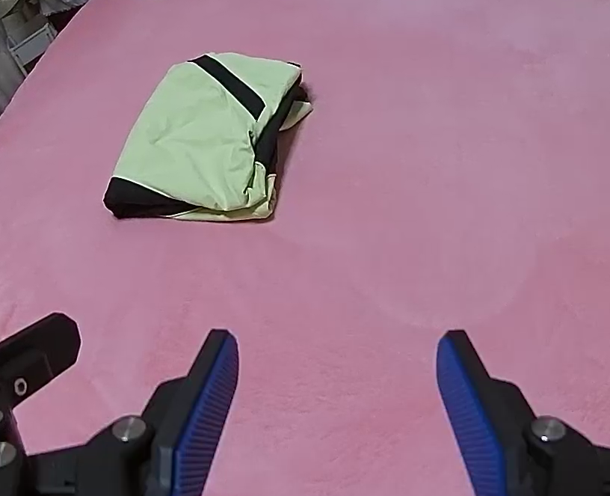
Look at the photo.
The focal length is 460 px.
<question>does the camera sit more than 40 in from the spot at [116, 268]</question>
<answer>no</answer>
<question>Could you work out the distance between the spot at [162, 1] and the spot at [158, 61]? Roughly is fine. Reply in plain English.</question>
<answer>distance from the spot at [162, 1] to the spot at [158, 61] is roughly 37 cm</answer>
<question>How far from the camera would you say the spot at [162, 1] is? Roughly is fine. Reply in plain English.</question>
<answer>Seen from the camera, the spot at [162, 1] lies at a depth of 115 cm.</answer>
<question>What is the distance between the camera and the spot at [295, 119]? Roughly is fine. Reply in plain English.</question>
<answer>The distance from the camera to the spot at [295, 119] is 72 cm.</answer>
